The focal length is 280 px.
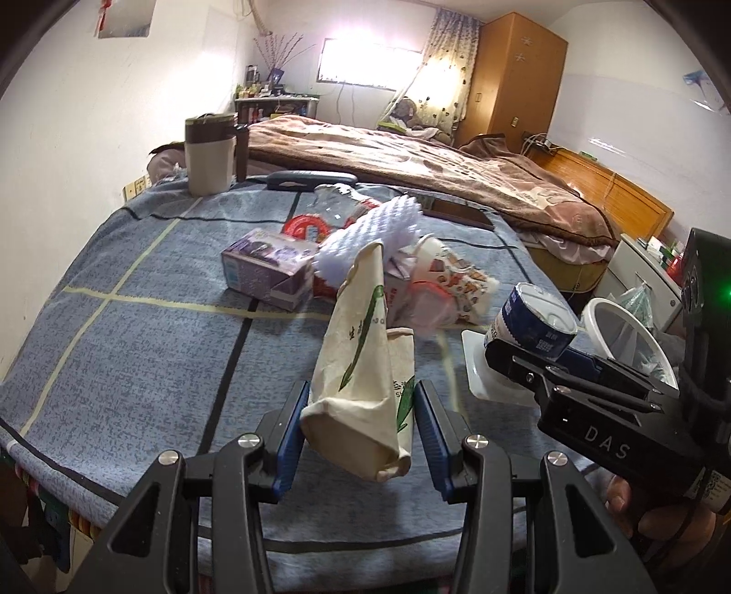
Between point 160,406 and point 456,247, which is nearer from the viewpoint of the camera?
point 160,406

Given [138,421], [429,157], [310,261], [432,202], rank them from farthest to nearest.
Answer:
[429,157] > [432,202] > [310,261] > [138,421]

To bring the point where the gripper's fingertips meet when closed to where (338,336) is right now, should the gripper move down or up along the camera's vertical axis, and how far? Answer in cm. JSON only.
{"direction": "up", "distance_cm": 2.7}

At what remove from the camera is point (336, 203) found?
0.265 meters

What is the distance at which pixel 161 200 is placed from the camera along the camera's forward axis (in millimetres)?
318

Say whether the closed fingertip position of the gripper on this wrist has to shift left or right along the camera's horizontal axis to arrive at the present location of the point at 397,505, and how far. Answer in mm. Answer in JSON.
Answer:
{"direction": "right", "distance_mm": 19}

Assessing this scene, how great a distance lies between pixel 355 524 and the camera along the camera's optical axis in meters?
0.110

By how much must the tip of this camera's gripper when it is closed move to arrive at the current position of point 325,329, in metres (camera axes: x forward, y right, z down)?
(0.078, -0.027, -0.025)

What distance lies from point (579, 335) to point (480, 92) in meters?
2.616

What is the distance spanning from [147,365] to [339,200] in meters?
0.227

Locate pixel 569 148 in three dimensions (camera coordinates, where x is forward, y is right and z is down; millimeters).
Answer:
(1387, 1546, -1245)

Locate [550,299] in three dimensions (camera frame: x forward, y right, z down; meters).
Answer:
(0.147, 0.117, -0.010)

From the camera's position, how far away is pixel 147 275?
217mm

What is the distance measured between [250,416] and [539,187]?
5.181 ft

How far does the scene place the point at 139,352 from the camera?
0.518ft

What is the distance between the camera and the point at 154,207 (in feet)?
0.997

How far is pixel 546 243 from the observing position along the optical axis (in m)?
0.800

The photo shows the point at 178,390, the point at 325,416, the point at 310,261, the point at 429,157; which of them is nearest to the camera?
the point at 325,416

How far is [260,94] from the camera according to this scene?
1.819 m

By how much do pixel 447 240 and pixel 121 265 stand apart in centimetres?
40.1

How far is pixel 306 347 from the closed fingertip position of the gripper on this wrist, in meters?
0.074

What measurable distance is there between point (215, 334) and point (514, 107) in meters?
2.493

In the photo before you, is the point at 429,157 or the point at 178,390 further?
the point at 429,157

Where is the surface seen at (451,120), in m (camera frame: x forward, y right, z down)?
(2.189, 0.880, -1.925)

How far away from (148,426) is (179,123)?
1.998 m

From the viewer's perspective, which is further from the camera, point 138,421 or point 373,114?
point 373,114

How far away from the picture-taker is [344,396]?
0.092 meters
